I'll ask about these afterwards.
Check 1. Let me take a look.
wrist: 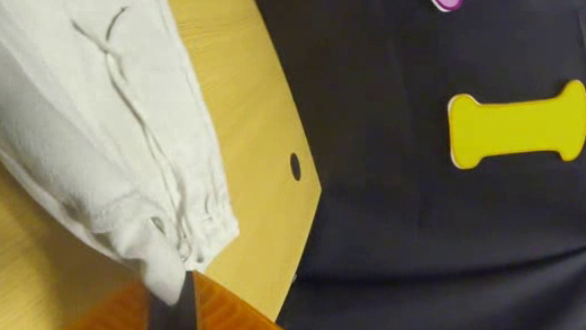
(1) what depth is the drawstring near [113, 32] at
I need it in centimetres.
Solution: 23.9 centimeters.
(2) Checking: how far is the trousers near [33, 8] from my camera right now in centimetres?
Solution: 16.0 centimeters.
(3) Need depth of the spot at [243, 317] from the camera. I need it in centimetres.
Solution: 11.3 centimeters.
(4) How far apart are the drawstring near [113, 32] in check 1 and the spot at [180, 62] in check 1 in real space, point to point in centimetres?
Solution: 9.2 centimeters.
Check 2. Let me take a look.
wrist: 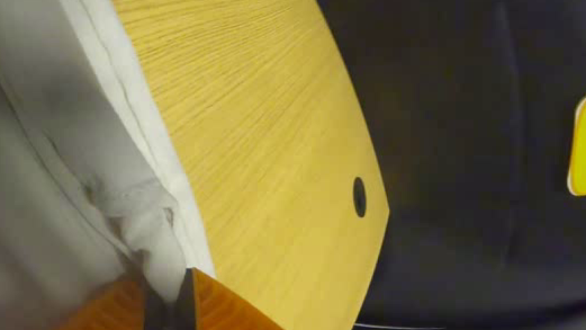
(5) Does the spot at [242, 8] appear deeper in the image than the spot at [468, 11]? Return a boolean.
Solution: False
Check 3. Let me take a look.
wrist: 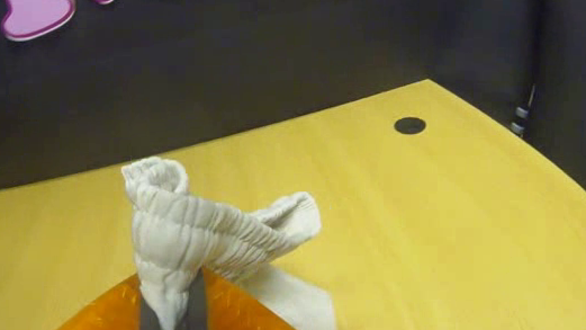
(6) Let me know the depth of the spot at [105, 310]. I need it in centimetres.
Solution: 10.1 centimeters.
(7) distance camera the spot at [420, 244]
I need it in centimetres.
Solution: 39.7 centimeters.
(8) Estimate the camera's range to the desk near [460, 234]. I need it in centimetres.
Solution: 39.3 centimeters.
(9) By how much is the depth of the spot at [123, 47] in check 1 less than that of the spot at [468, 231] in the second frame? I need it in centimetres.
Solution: 32.3 centimeters.
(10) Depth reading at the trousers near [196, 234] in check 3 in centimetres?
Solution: 13.1 centimeters.
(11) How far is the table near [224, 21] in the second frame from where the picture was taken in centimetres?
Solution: 25.1 centimeters.
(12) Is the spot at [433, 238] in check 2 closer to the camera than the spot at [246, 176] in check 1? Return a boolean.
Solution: False
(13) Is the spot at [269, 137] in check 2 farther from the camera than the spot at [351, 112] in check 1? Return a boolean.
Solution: False
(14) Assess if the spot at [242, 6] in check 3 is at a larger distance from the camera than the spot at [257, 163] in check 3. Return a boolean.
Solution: False
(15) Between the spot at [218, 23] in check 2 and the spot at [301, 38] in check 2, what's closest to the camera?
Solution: The spot at [218, 23] in check 2.
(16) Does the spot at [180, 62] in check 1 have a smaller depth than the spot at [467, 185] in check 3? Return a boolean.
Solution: True
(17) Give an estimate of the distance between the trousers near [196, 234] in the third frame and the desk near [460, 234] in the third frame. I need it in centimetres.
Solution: 36.2 centimeters.
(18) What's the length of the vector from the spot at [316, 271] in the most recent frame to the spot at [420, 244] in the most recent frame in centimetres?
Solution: 12.4 centimeters.
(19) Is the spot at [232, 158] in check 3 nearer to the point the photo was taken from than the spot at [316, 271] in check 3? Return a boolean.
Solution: False
